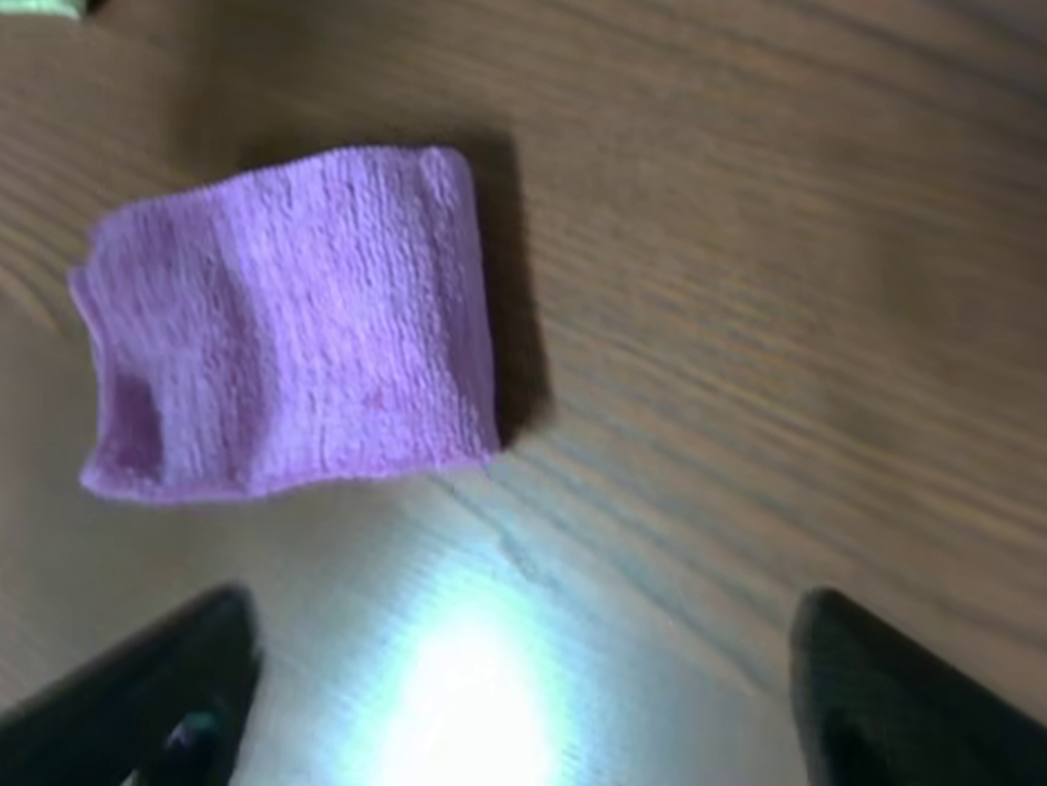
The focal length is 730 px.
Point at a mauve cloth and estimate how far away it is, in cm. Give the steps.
Position in the image: (280, 294)
Endpoints: (260, 171), (294, 485)
Apparent size = √((294 - 260)² + (485 - 171)²) = 316 px
Actual size ≈ 10.5 cm
Depth = focal length · actual size / apparent size = 730 · 10.5 / 316 = 24.3 cm
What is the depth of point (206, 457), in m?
0.247
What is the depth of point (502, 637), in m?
0.259
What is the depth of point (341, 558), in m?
0.282
